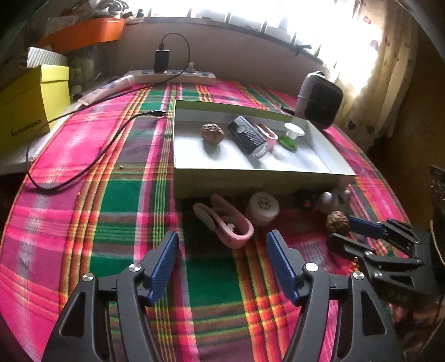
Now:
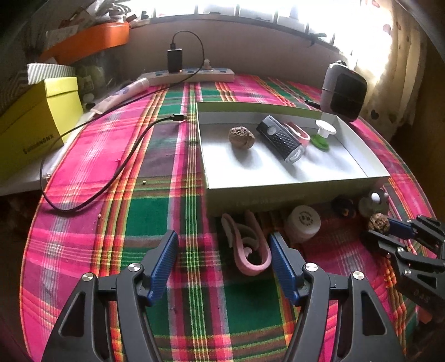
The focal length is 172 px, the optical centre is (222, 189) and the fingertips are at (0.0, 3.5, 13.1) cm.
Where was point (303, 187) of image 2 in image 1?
[263, 175]
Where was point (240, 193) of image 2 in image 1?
[203, 175]
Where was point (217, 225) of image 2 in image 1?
[182, 206]
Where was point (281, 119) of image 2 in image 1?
[252, 120]
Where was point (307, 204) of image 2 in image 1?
[267, 192]
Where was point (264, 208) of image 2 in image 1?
[227, 192]
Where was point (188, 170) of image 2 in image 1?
[161, 158]
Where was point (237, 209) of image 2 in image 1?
[201, 191]
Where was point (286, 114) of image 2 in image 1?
[258, 116]
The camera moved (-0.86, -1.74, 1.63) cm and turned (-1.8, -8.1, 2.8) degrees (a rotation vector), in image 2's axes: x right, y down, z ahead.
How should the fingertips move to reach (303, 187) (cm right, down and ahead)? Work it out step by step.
Match in image 1: (263, 175)
Lens distortion: small
Without the rotation = (263, 175) rotated by (1.8, 8.1, -2.8) degrees = (289, 166)
Disparity in y = 166 - 187 = -21 px
Pixels from centre = 166 - 189 = -23 px
Depth = (focal length · move down - pixels from centre · move ahead) / disparity = (172 · (-1.74) - (-23) · 1.63) / (-21) = (-299.28 - (-37.49)) / (-21) = -261.79 / (-21) = 12.5 cm
Right of the camera ≈ 6.4 cm
Down from the camera ≈ -0.1 cm
From the fingertips = (right, down, depth) - fingertips = (6.4, -0.1, 12.5) - (0.0, 3.5, 13.1) = (6.4, -3.6, -0.6) cm
Between the fingers? no
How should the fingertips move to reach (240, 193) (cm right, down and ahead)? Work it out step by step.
Match in image 1: (203, 175)
Lens distortion: small
Without the rotation = (203, 175) rotated by (1.8, 8.1, -2.8) degrees = (227, 170)
Disparity in y = 170 - 193 = -23 px
Pixels from centre = 170 - 189 = -19 px
Depth = (focal length · move down - pixels from centre · move ahead) / disparity = (172 · (-1.74) - (-19) · 1.63) / (-23) = (-299.28 - (-30.97)) / (-23) = -268.31 / (-23) = 11.7 cm
Right of the camera = (x - centre x) · depth / focal length = (240 - 222) · 11.7 / 172 = 1.2 cm
Down from the camera = (y - centre y) · depth / focal length = (193 - 189) · 11.7 / 172 = 0.3 cm
From the fingertips = (right, down, depth) - fingertips = (1.2, 0.3, 11.7) - (0.0, 3.5, 13.1) = (1.2, -3.2, -1.4) cm
Between the fingers? no
